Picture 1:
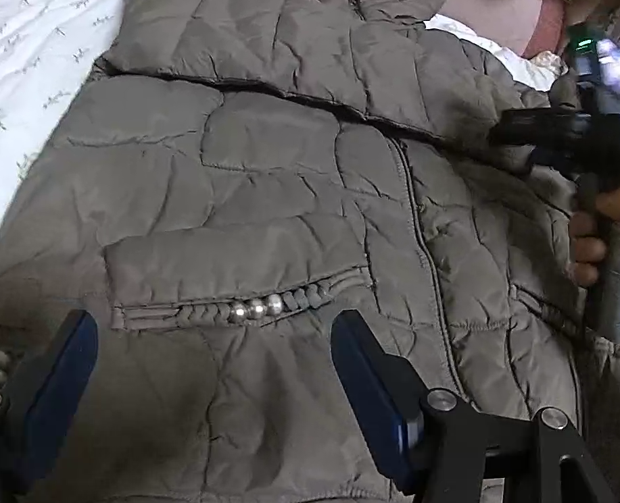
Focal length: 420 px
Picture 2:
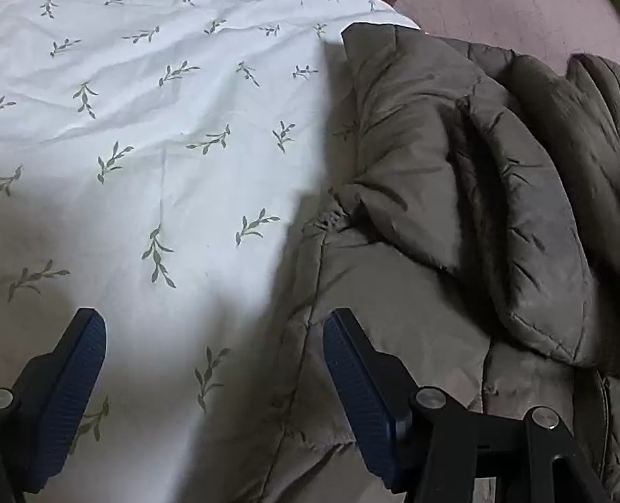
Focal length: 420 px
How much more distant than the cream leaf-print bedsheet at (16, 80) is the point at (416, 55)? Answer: 7.3 cm
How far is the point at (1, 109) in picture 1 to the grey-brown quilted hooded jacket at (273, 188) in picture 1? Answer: 22.5 cm
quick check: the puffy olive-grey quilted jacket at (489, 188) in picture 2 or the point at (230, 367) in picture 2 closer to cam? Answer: the point at (230, 367) in picture 2
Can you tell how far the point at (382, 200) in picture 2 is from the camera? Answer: 18.7 cm
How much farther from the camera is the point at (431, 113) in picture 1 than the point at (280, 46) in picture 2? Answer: 5.0 cm
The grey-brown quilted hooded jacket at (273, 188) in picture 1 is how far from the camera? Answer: 24.8 cm
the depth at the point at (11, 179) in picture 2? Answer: 14.2 cm
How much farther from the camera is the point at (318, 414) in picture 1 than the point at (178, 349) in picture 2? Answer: 2.8 cm
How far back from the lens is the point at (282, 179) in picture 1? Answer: 25.5 cm
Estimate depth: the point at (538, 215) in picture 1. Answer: 32.9 cm
